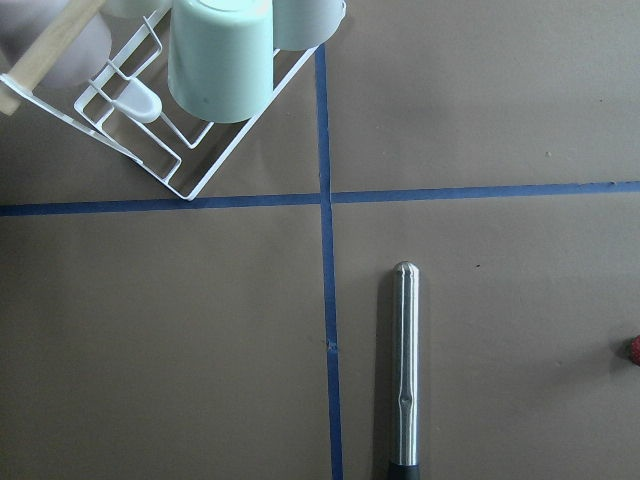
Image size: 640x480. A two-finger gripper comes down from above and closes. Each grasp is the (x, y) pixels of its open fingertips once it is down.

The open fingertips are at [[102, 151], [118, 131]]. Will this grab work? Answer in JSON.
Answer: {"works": true}

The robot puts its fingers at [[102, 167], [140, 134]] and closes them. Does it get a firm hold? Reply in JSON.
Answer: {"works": true}

